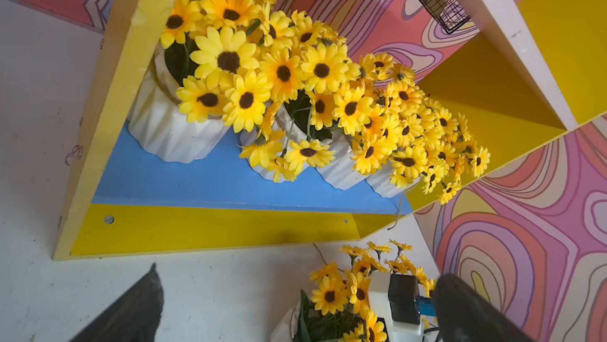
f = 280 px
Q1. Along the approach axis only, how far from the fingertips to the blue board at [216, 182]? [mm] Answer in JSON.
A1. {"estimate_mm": 171}

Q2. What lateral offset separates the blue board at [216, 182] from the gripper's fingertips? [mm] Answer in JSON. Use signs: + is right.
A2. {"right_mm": -83}

